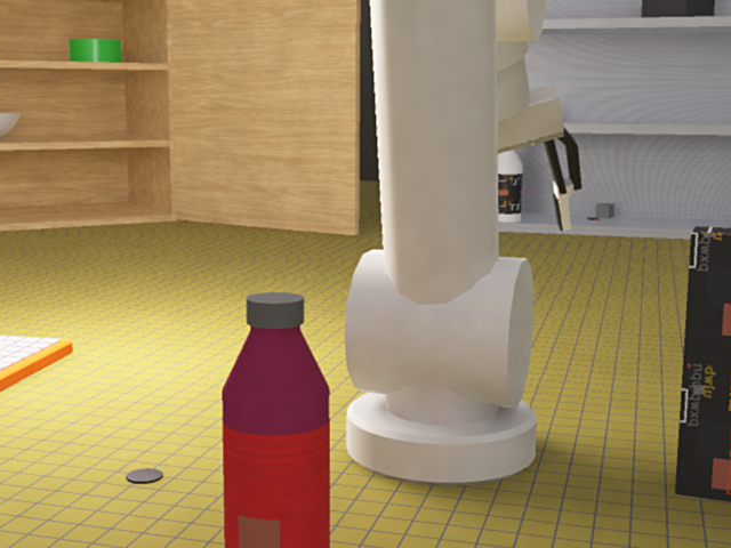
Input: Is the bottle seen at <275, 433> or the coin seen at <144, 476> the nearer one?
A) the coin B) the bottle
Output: B
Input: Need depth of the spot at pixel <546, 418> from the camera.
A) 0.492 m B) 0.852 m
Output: B
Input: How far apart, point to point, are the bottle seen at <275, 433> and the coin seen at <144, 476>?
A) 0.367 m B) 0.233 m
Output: B
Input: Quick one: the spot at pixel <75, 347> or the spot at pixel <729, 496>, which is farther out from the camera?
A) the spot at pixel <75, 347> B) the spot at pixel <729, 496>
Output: A
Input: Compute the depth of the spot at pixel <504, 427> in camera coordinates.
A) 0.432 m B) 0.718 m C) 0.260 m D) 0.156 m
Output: B
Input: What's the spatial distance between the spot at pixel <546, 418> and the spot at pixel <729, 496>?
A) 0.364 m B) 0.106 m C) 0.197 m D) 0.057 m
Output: C
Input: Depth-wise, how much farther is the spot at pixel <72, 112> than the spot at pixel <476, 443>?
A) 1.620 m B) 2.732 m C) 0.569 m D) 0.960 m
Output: A
